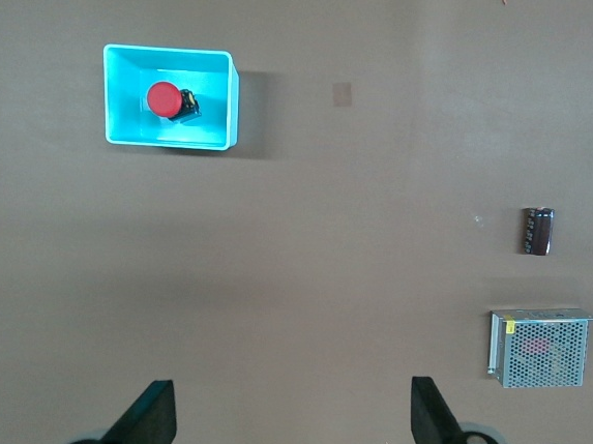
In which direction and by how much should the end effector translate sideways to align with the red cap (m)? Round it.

0.16 metres left

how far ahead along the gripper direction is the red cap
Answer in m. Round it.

0.30 metres

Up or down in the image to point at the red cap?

up

